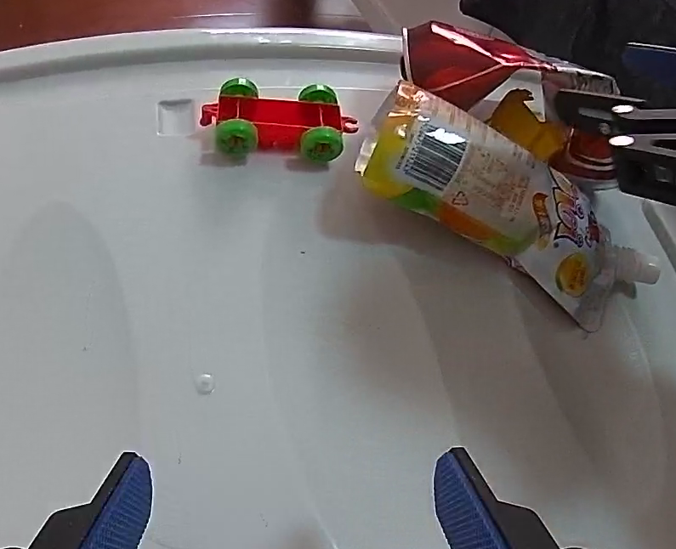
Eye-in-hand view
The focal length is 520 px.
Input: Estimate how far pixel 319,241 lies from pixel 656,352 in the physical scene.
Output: 184 mm.
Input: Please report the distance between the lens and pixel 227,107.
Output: 231 mm.
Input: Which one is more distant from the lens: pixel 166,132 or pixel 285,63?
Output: Pixel 285,63.
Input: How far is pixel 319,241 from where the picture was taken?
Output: 223 mm.
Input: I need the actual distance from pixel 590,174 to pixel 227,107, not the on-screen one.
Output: 180 mm.
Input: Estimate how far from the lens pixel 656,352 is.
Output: 237 mm.
